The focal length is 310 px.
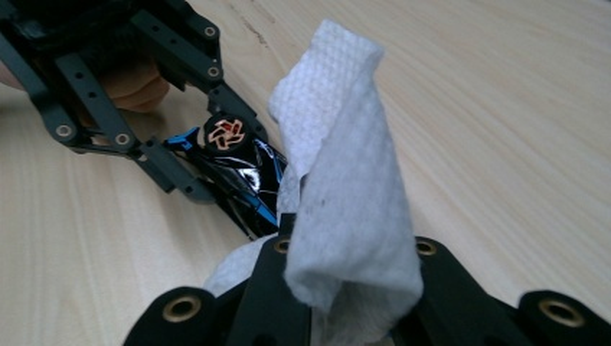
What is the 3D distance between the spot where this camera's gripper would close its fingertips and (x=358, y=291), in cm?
4.8

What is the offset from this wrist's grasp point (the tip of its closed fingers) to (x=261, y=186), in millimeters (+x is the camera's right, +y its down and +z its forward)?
(-26, -1, 14)

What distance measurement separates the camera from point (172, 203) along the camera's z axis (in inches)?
7.89

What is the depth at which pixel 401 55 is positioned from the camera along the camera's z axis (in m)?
0.281

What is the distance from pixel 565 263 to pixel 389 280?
16.7 cm

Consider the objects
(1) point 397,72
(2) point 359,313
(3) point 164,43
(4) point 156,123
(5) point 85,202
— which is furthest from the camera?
(1) point 397,72

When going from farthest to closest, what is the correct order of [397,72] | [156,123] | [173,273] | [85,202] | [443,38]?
[443,38] → [397,72] → [156,123] → [85,202] → [173,273]

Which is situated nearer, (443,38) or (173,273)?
(173,273)

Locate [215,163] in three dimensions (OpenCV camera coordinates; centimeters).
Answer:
(-4.0, -0.4, 13.8)

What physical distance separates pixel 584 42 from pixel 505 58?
0.079 m

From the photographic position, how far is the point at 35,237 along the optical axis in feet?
0.623

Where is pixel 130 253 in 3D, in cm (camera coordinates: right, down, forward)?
(-10.2, 4.7, 18.2)

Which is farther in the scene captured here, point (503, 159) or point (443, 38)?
point (443, 38)

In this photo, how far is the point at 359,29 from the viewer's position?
309 millimetres

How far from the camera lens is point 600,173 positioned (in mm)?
200

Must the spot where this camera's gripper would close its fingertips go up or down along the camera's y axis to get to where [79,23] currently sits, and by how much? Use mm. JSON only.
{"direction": "up", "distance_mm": 73}

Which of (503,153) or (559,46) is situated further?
(559,46)

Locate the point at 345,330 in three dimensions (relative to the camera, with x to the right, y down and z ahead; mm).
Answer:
(10, 39, 77)

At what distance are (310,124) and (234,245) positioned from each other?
107mm

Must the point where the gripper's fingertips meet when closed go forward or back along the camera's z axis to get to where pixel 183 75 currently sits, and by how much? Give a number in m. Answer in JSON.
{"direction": "forward", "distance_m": 0.055}

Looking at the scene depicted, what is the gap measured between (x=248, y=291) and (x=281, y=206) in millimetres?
54

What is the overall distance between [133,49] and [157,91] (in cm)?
4.3

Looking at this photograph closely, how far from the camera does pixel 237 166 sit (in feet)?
0.445

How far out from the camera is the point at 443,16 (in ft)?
1.039

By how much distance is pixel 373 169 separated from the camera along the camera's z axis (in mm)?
63

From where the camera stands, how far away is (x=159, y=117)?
0.811 feet

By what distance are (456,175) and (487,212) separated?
0.098ft
